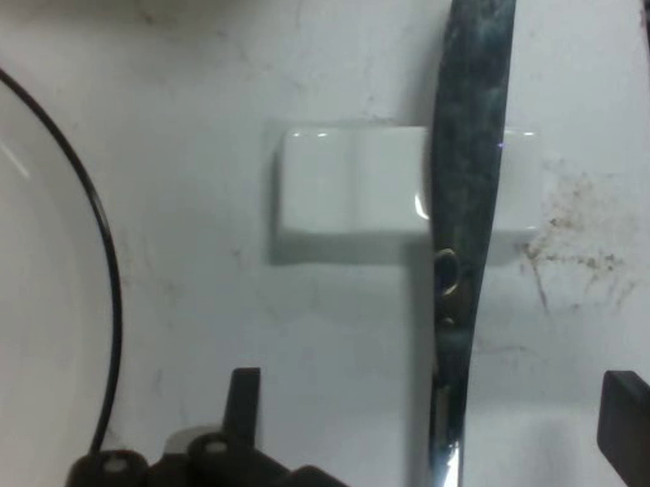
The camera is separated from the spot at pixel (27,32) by 22.8cm.
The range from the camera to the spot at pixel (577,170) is 22.5cm.
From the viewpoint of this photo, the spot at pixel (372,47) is 22.9cm away.
